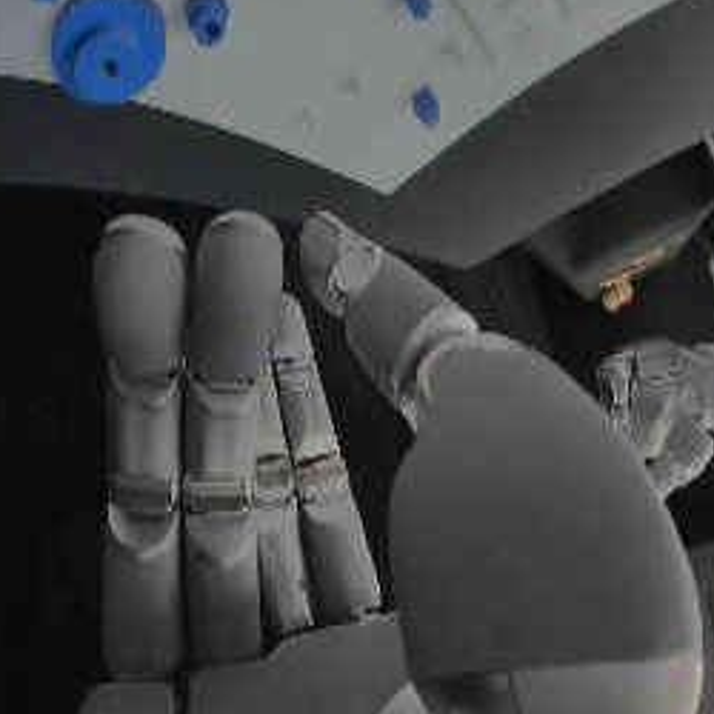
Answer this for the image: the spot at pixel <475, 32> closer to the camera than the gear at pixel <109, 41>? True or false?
false
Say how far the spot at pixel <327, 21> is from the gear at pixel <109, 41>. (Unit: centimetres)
12.3 cm
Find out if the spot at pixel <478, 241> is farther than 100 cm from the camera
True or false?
false
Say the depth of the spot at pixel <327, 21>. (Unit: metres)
0.201 m
